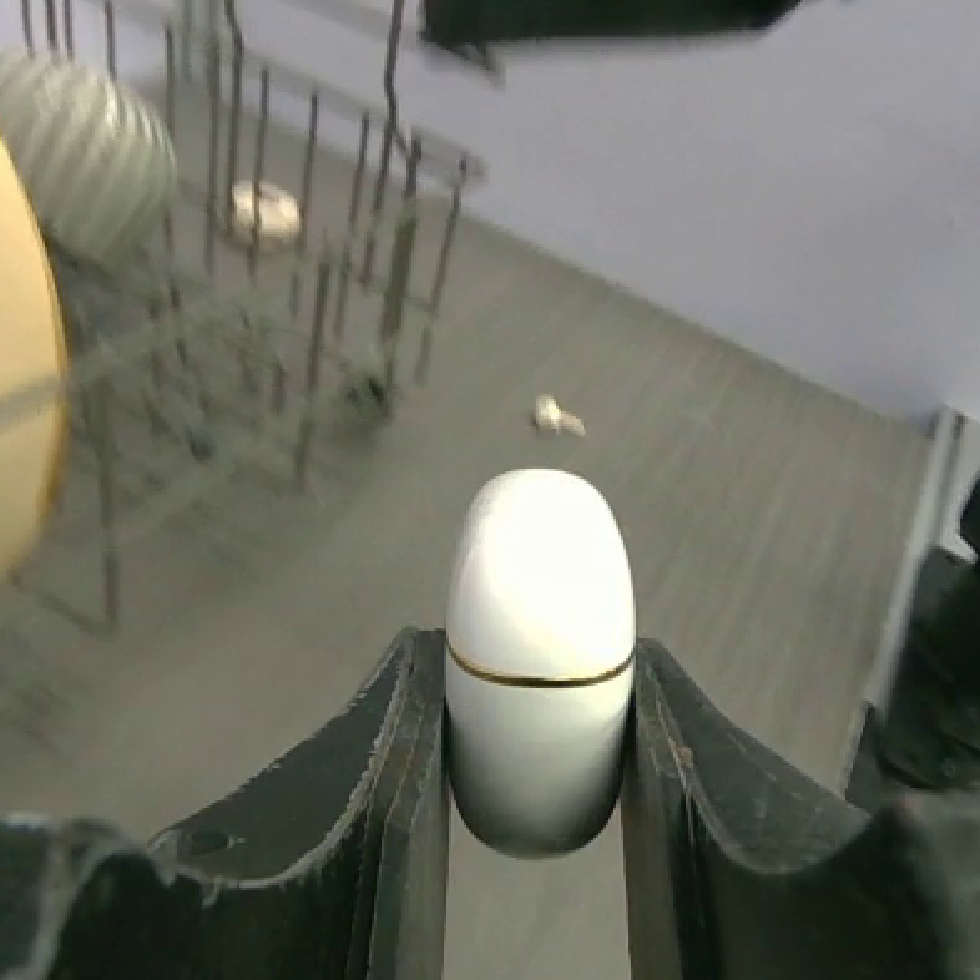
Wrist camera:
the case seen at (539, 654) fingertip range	0.042m
